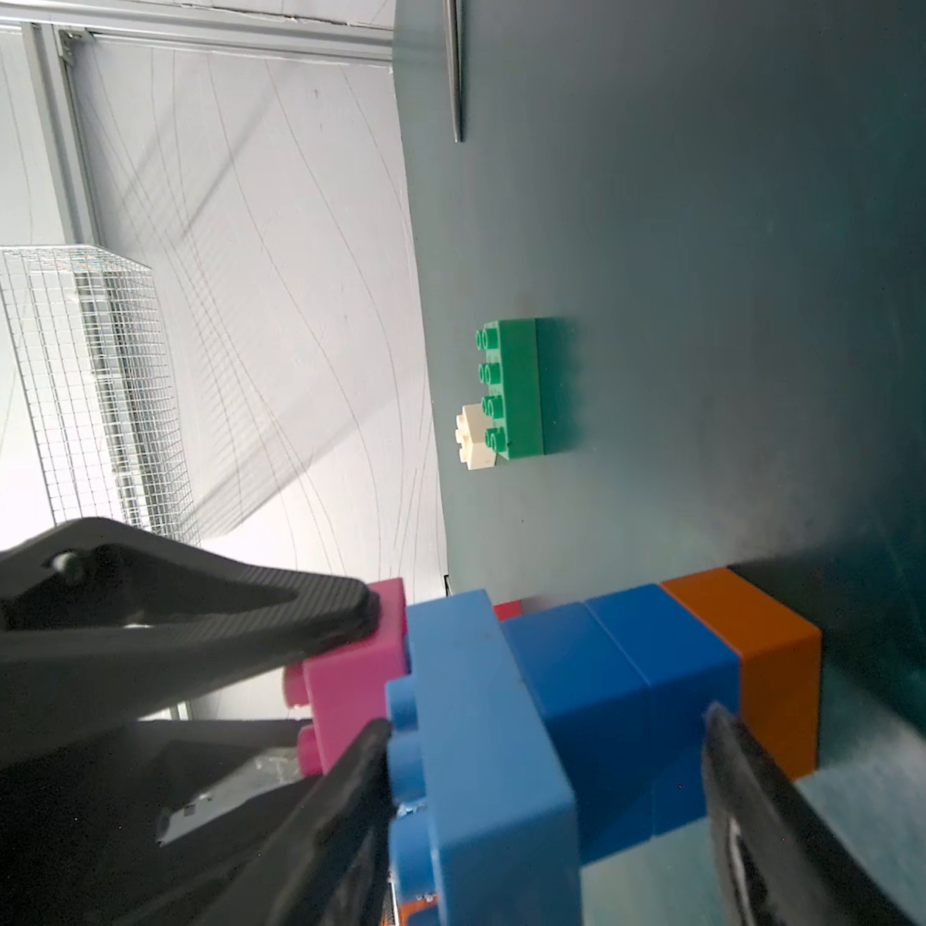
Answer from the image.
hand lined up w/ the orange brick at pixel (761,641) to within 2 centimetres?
no
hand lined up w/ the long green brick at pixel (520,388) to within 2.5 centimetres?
yes
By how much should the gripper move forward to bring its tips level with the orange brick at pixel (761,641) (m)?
0.012
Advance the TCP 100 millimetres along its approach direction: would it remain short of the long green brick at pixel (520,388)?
yes
